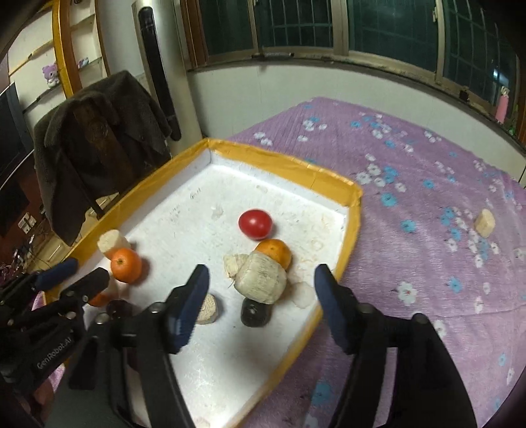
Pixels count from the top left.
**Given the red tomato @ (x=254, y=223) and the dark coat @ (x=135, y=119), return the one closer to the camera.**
red tomato

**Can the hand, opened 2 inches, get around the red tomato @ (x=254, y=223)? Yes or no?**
yes

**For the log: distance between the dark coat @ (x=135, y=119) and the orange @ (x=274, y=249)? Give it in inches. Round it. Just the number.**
35

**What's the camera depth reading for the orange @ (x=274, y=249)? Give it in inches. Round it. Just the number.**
6

